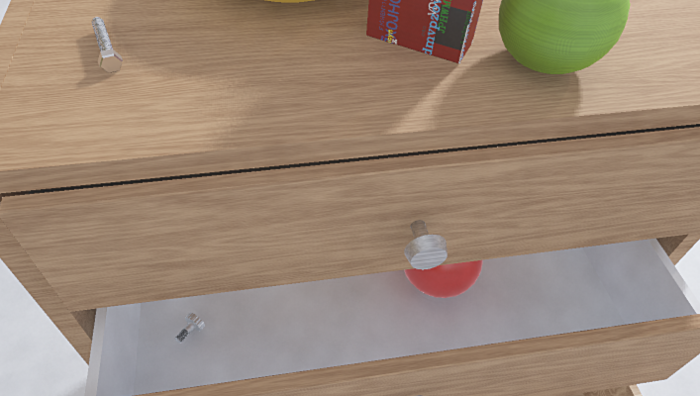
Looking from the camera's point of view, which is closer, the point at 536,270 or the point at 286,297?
the point at 286,297

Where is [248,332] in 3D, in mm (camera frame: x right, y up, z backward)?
(-97, -127, -496)

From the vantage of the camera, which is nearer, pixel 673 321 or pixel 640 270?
pixel 673 321

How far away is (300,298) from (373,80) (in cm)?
26.3

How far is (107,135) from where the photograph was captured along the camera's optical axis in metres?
0.294

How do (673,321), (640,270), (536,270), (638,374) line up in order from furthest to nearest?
(536,270) > (640,270) > (638,374) > (673,321)

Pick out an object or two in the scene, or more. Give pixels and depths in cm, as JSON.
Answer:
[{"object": "bolt", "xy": [107, 53], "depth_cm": 32.2}]

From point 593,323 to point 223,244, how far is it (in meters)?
0.379

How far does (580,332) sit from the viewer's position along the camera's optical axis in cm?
39.3

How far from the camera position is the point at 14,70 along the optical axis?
0.328 metres

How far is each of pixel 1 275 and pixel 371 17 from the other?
3.164 feet

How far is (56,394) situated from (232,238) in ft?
2.363

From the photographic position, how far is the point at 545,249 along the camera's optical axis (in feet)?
1.348

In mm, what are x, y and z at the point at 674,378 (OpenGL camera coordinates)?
(555, -309, -919)

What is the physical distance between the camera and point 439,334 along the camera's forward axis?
50.4 cm

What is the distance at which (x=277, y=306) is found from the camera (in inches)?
20.29

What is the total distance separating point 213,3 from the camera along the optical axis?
0.389 metres

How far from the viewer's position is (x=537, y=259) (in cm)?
56.6
